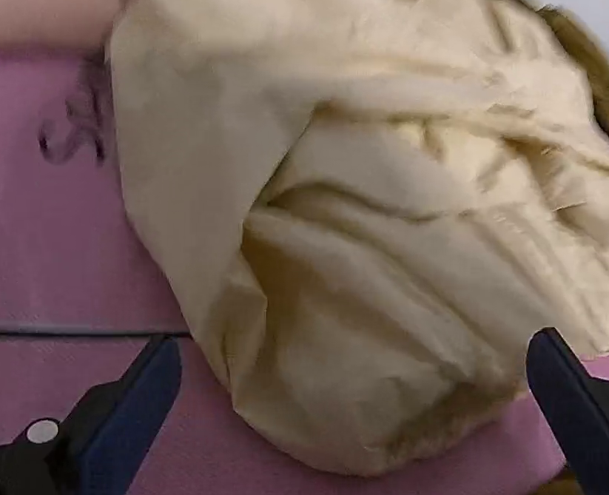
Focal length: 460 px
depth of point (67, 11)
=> around 9.3 in
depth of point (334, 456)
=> around 5.2 in
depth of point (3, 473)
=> around 2.3 in
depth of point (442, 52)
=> around 13.7 in
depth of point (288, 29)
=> around 10.8 in
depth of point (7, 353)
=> around 5.7 in
